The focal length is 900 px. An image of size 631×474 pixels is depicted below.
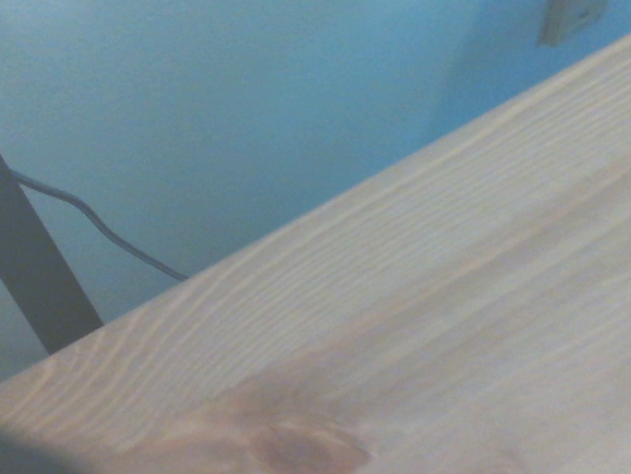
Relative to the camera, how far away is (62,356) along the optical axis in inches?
12.58

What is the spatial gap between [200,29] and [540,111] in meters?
0.415

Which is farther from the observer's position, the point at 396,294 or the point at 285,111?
the point at 285,111

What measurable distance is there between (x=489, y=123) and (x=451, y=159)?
2.4 cm

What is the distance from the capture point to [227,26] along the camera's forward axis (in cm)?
73.7

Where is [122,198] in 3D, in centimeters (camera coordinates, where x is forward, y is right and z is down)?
(82.0, -17.6, -3.5)

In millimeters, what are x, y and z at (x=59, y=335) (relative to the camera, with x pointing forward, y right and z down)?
(412, -117, 45)

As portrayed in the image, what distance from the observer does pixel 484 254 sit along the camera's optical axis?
335 millimetres

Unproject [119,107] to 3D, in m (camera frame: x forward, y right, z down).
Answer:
(0.731, -0.159, -0.105)

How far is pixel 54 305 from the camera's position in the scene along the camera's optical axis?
16.12 inches

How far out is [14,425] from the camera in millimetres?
306

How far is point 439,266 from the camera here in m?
0.333

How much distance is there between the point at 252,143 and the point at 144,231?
0.136 meters

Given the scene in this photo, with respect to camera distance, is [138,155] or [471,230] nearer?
[471,230]

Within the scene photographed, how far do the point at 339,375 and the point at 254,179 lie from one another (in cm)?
62.5

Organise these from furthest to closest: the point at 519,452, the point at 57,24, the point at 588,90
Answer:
the point at 57,24, the point at 588,90, the point at 519,452

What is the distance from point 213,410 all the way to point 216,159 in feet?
1.882

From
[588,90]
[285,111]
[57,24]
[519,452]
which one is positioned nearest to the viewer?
[519,452]

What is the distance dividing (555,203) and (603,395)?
76 millimetres

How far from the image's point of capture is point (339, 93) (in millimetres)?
901

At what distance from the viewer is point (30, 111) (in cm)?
67.8

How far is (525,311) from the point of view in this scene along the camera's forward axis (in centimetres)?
32.3

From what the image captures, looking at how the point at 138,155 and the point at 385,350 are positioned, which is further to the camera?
the point at 138,155
